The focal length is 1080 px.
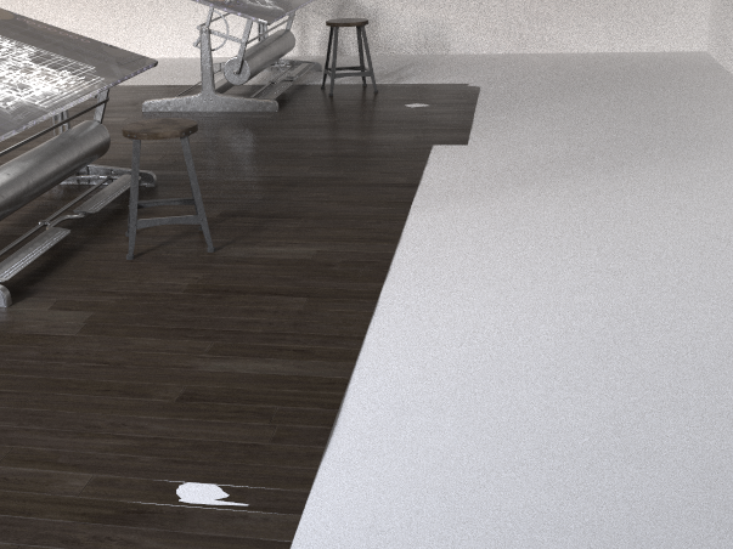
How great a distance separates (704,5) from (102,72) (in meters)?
6.06

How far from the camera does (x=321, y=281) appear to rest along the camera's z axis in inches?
162

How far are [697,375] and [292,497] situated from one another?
1.34 m

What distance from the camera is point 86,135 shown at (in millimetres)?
5139

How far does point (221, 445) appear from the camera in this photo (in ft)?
9.50

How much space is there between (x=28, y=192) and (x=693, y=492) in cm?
298

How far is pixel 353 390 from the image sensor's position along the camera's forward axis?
321 cm

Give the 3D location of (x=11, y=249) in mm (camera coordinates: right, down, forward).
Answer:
(-1530, -106, 4537)

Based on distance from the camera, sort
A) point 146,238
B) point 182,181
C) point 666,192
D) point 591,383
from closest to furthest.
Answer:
point 591,383, point 146,238, point 666,192, point 182,181

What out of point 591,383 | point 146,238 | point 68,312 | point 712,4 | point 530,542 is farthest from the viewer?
point 712,4

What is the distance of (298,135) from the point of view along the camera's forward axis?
6.58 m

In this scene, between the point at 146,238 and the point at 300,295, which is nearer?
the point at 300,295

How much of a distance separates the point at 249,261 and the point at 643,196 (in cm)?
197

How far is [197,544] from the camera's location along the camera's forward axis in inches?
96.8

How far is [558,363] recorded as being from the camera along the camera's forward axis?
3380 millimetres

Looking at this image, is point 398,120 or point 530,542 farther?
point 398,120

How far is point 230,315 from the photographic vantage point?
3.79 m

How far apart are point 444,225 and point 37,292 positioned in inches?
70.1

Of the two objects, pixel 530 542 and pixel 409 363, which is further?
pixel 409 363

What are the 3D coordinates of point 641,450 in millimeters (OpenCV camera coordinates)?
(707, 454, 2869)

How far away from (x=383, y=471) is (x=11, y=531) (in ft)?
3.03

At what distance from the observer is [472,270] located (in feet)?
13.8

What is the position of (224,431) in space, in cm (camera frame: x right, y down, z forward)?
(-39, 44, 297)
